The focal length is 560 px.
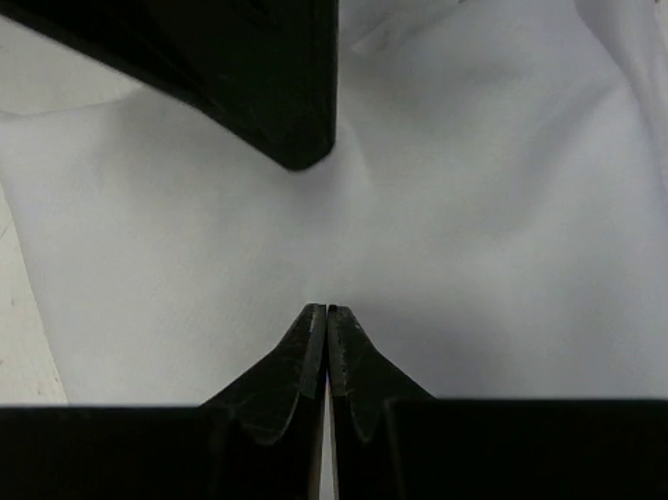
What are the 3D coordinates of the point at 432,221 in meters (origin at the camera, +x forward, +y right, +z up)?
(0.150, 0.027, 0.008)

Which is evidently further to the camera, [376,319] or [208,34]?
[376,319]

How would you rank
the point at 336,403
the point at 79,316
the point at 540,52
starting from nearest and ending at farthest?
the point at 336,403, the point at 540,52, the point at 79,316

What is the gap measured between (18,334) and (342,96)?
0.501 feet

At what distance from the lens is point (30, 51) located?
0.638ft

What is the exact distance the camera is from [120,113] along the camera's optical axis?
15.3cm

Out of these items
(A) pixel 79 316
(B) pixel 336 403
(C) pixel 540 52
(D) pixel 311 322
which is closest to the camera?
(B) pixel 336 403

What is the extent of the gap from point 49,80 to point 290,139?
12.5 centimetres

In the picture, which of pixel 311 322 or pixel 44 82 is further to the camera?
pixel 44 82

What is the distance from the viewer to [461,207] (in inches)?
5.82

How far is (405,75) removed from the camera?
0.512 ft

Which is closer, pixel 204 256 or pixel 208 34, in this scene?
pixel 208 34

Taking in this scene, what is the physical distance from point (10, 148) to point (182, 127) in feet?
0.160

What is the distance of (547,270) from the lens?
14.4 cm

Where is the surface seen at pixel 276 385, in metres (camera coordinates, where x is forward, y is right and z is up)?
(0.088, -0.009, -0.021)

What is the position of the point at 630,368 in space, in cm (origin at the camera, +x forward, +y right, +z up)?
(13.9, 7.4, -3.0)

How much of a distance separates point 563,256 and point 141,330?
0.121 metres

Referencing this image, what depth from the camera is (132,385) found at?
0.564 ft

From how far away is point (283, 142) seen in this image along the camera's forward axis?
0.388 ft

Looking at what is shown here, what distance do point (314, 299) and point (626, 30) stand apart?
117mm

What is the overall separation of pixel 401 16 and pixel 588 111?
63 mm

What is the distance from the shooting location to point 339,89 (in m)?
0.162

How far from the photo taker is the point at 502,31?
15.1 centimetres
